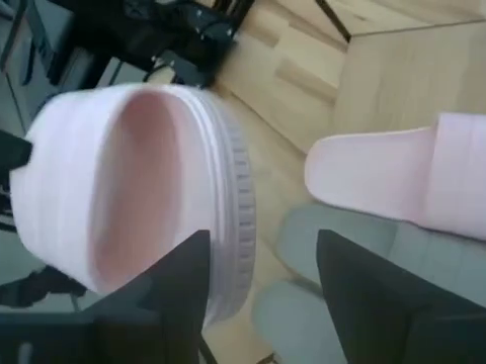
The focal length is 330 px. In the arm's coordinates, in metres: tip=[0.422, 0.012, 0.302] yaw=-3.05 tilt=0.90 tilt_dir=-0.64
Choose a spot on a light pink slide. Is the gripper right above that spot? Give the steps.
Light pink slide: pixel (135, 192)
Spot straight below the gripper: (432, 244)
Gap right in the picture ≈ -0.071 m
Gap up in the picture ≈ 0.024 m
Picture right, in the arm's axes = (cos(yaw), sin(yaw)) = (cos(-3.05), sin(-3.05)) = (-0.996, -0.091)
Picture up, in the arm's axes = (-sin(yaw), cos(yaw)) = (0.091, -0.996)
Move = gap right × picture right + gap up × picture up = -0.071 × (-0.996, -0.091) + 0.024 × (0.091, -0.996) = (0.073, -0.017) m
Target = tip + move = (0.422, 0.012) + (0.073, -0.017) = (0.495, -0.005) m
Distance to move = √(0.073² + (-0.017)²) = 0.075 m
Lined up (within 0.02 m)? 0.075 ≥ 0.02, so no
